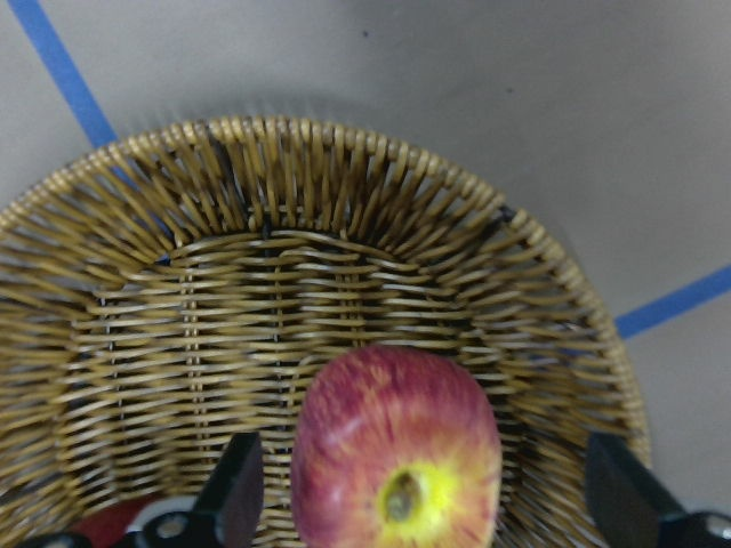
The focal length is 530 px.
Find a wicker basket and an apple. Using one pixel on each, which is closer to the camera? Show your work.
Wicker basket: pixel (189, 268), depth ≈ 20.2 cm
Apple: pixel (396, 457), depth ≈ 14.5 cm
Depths: 14.5 < 20.2
Answer: apple
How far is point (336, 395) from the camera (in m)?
0.150
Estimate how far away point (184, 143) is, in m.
0.166
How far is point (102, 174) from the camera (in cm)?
16.7
